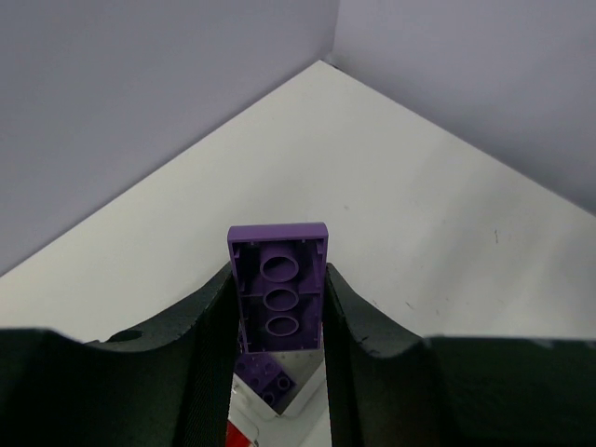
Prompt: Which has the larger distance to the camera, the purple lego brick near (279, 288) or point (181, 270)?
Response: Looks like point (181, 270).

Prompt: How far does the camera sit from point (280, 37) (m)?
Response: Depth: 0.486 m.

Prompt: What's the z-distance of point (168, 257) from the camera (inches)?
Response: The camera is 15.1 in from point (168, 257).

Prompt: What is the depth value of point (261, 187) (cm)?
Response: That's 44.3 cm.

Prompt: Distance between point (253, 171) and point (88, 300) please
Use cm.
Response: Best guess: 22.9 cm.

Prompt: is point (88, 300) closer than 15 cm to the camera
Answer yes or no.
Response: No.

